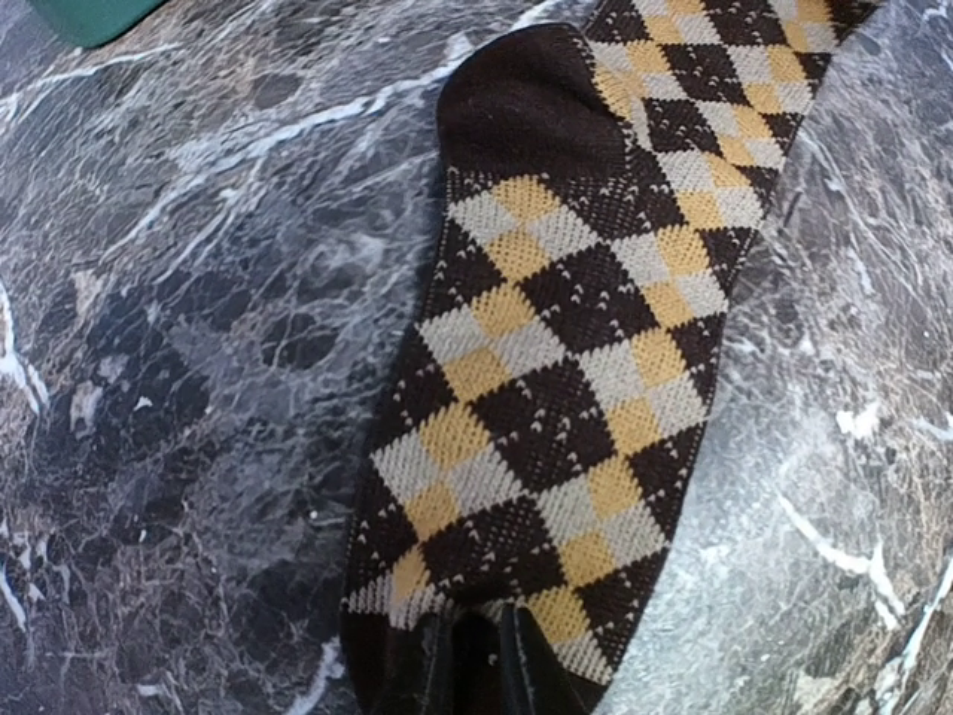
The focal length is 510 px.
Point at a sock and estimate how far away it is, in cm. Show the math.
Position in the image: (614, 149)
Edges: (429, 284), (712, 391)
Size in the image = sqrt((712 - 429)**2 + (391 - 284)**2) = 303 px
True size ~ 7.3 cm
Distance = focal length * true size / size in the image = 510 * 7.3 / 303 = 12.3 cm
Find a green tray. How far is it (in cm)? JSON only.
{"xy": [87, 23], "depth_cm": 12.9}
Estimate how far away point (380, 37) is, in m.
0.142
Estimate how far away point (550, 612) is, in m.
0.102
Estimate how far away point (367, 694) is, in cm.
9.8
